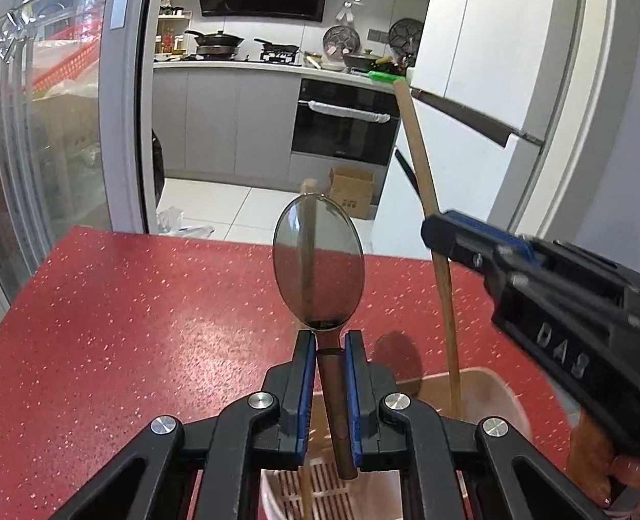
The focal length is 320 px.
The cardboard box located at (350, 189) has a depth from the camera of 174.4 cm.
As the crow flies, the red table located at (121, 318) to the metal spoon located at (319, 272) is 33.7 cm.
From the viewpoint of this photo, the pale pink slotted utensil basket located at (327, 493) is 20.2 cm away.
